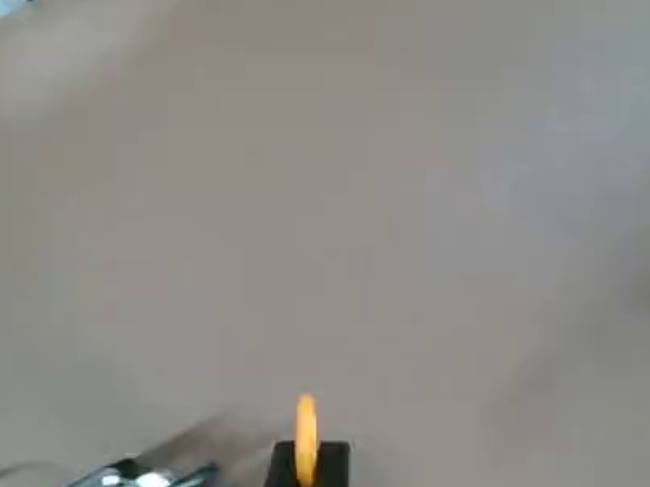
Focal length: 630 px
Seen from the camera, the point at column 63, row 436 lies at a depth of 0.432 m.
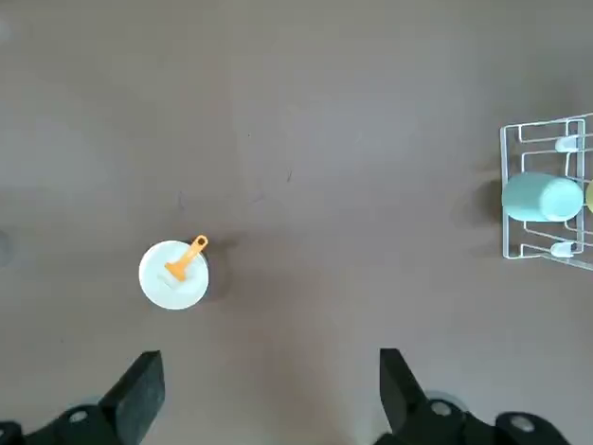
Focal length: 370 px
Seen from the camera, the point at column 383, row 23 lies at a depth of 0.606 m.
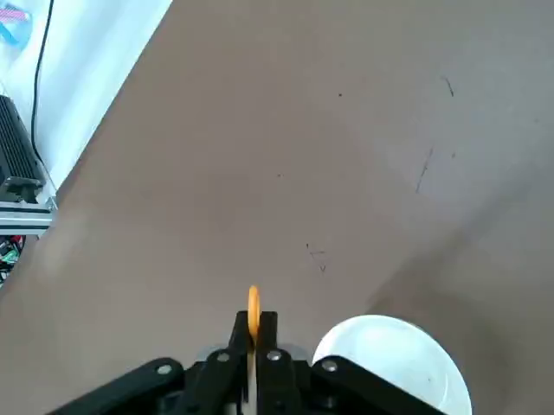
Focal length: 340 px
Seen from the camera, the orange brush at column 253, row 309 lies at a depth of 0.144 m.
